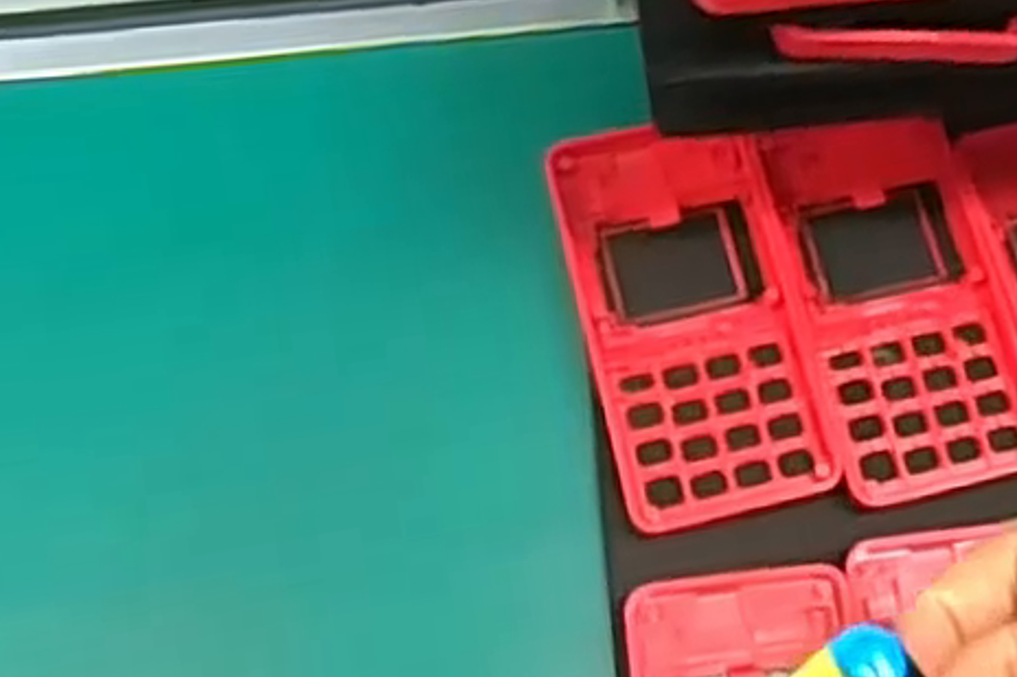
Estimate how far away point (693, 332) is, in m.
0.426
